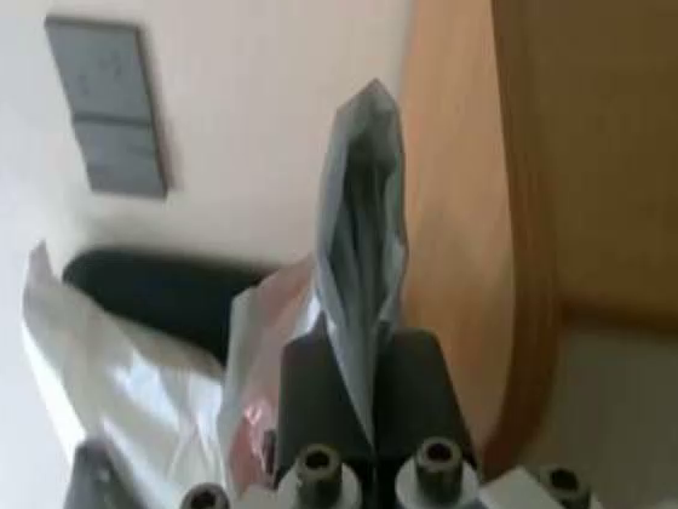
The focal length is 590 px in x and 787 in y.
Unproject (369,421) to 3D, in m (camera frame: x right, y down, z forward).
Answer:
(0.006, 0.023, 0.109)

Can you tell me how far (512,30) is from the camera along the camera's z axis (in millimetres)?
212

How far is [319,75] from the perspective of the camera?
0.57 metres

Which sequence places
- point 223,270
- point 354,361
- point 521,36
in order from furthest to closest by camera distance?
point 223,270
point 521,36
point 354,361

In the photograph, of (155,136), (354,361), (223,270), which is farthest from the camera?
(223,270)

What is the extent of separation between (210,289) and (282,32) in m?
0.29

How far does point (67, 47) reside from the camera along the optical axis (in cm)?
56.1

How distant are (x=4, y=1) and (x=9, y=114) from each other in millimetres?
117

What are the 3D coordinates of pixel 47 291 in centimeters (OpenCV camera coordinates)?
(-35.0, 3.3, 68.9)

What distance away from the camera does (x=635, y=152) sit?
19.1 centimetres

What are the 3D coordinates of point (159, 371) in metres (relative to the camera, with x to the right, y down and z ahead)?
(-0.211, 0.103, 0.680)

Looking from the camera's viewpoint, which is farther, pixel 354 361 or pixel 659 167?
pixel 659 167

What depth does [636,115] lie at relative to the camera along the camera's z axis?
19.8 cm

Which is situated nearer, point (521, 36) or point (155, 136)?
point (521, 36)

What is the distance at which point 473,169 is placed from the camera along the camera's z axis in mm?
228

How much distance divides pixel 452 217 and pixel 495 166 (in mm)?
66

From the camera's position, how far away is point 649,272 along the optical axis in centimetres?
17.2

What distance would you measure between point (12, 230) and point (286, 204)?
367 millimetres

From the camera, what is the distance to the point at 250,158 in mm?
647

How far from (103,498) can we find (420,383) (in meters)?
0.66

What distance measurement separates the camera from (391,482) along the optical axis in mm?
103

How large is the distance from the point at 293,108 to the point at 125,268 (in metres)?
0.29

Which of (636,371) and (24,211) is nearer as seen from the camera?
(636,371)
